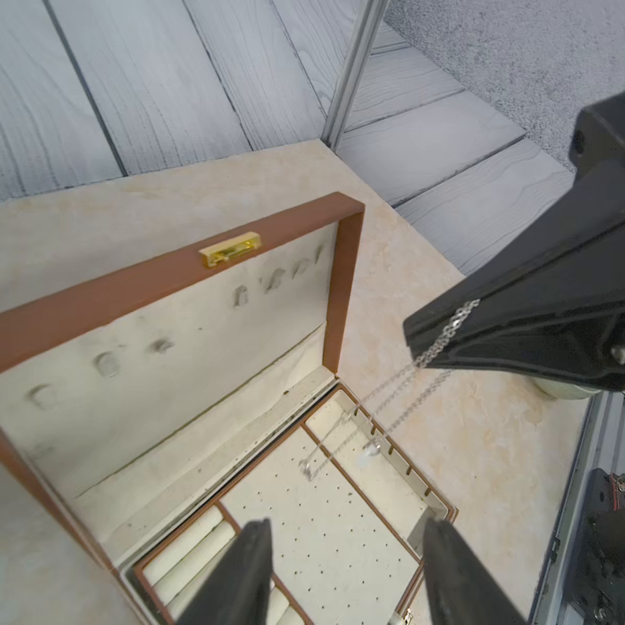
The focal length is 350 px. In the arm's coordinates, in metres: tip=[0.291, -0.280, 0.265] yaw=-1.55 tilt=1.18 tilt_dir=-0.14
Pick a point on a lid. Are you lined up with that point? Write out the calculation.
Lid: at (123, 387)
Spot straight below the gripper: (223, 596)
Error right in the image ≈ -0.084 m
Error up in the image ≈ 0.071 m
Image right, in the arm's axes = (cos(yaw), sin(yaw)) = (cos(-1.55), sin(-1.55)) = (0.021, -1.000)
Image up, in the arm's axes = (-sin(yaw), cos(yaw)) = (1.000, 0.021)
Move = error right * image right + error up * image up = -0.084 * (0.021, -1.000) + 0.071 * (1.000, 0.021) = (0.069, 0.085) m
Target = tip + move = (0.291, -0.280) + (0.069, 0.085) = (0.360, -0.195) m
Length of the move = sqrt(0.069^2 + 0.085^2) = 0.109 m
Lined up (within 0.02 m)? 0.109 >= 0.02, so no
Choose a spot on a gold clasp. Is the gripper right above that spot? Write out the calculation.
Gold clasp: at (227, 250)
Spot straight below the gripper: (223, 596)
Error right in the image ≈ -0.049 m
Error up in the image ≈ 0.119 m
Image right, in the arm's axes = (cos(yaw), sin(yaw)) = (cos(-1.55), sin(-1.55)) = (0.021, -1.000)
Image up, in the arm's axes = (-sin(yaw), cos(yaw)) = (1.000, 0.021)
Move = error right * image right + error up * image up = -0.049 * (0.021, -1.000) + 0.119 * (1.000, 0.021) = (0.118, 0.051) m
Target = tip + move = (0.291, -0.280) + (0.118, 0.051) = (0.409, -0.229) m
Length of the move = sqrt(0.118^2 + 0.051^2) = 0.129 m
Lined up (within 0.02 m)? 0.129 >= 0.02, so no
